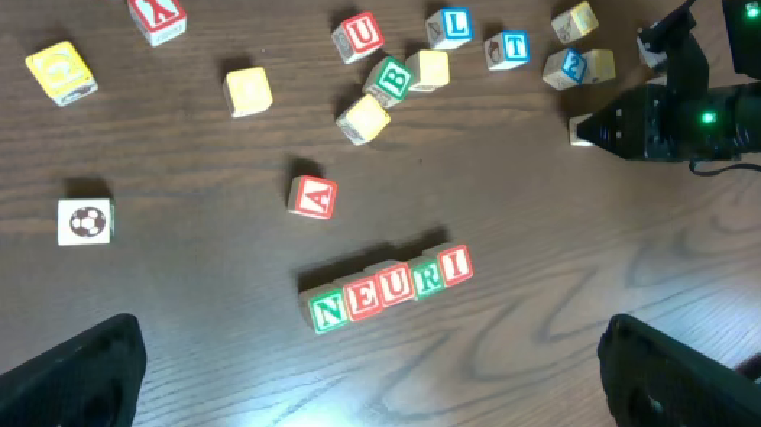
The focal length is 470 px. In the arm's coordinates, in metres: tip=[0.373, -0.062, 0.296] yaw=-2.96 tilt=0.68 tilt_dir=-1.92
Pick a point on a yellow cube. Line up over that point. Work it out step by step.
Yellow cube: at (246, 90)
Spot straight below the gripper: (219, 258)
Error right in the picture ≈ 0.011 m
Error up in the picture ≈ 0.130 m
Picture right, in the arm's axes = (cos(yaw), sin(yaw)) = (cos(-2.96), sin(-2.96)) = (-0.984, -0.181)
Picture up, in the arm's axes = (-sin(yaw), cos(yaw)) = (0.181, -0.984)
Move = error right × picture right + error up × picture up = 0.011 × (-0.984, -0.181) + 0.130 × (0.181, -0.984) = (0.013, -0.130) m
New position = tip + move = (0.373, -0.062) + (0.013, -0.130) = (0.386, -0.192) m
Distance to move = √(0.013² + (-0.130)²) = 0.131 m
Lined up already (within 0.02 m)? 0.131 ≥ 0.02, so no
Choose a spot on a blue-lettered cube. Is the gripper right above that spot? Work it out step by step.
Blue-lettered cube: at (507, 49)
Spot straight below the gripper: (219, 258)
Error right in the picture ≈ 0.257 m
Error up in the picture ≈ 0.202 m
Picture right, in the arm's axes = (cos(yaw), sin(yaw)) = (cos(-2.96), sin(-2.96)) = (-0.984, -0.181)
Picture up, in the arm's axes = (-sin(yaw), cos(yaw)) = (0.181, -0.984)
Move = error right × picture right + error up × picture up = 0.257 × (-0.984, -0.181) + 0.202 × (0.181, -0.984) = (-0.216, -0.245) m
New position = tip + move = (0.373, -0.062) + (-0.216, -0.245) = (0.157, -0.307) m
Distance to move = √((-0.216)² + (-0.245)²) = 0.327 m
Lined up (within 0.02 m)? 0.327 ≥ 0.02, so no
